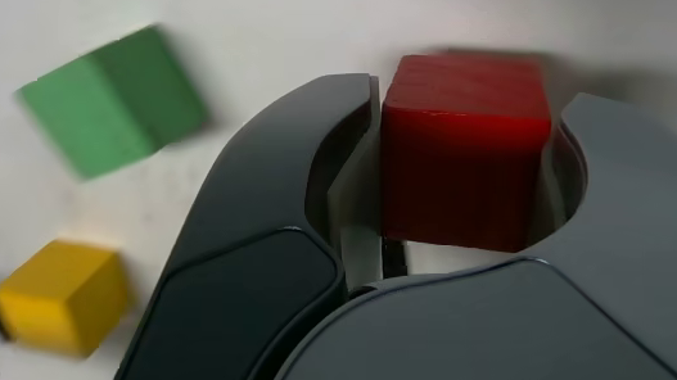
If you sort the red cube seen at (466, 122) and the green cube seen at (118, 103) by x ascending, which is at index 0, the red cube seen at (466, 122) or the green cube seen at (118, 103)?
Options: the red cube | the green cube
the green cube
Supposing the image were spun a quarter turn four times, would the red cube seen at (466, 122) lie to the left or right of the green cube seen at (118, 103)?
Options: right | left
right
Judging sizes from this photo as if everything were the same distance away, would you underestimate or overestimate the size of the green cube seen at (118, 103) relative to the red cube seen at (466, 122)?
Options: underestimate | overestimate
underestimate
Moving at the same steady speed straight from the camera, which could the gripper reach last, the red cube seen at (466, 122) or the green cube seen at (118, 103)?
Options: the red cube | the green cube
the green cube
